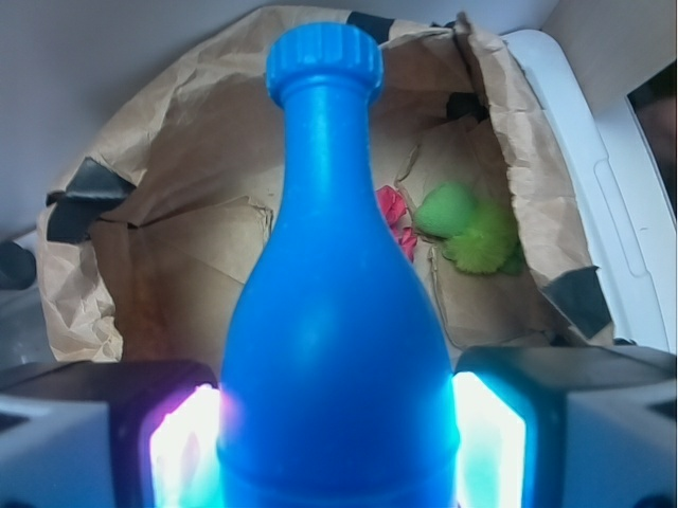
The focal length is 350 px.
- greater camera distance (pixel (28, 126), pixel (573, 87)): pixel (573, 87)
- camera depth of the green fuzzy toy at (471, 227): 20.4 centimeters
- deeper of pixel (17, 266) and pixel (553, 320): pixel (17, 266)
